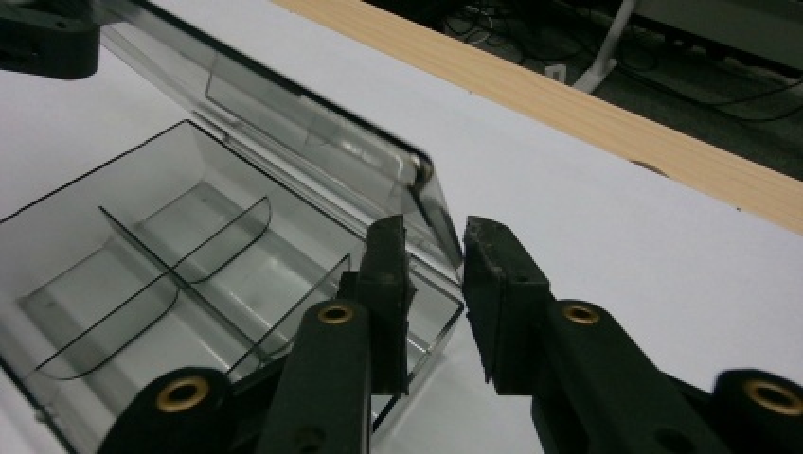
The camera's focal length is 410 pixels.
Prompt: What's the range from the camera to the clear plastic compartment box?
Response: 20.1 centimetres

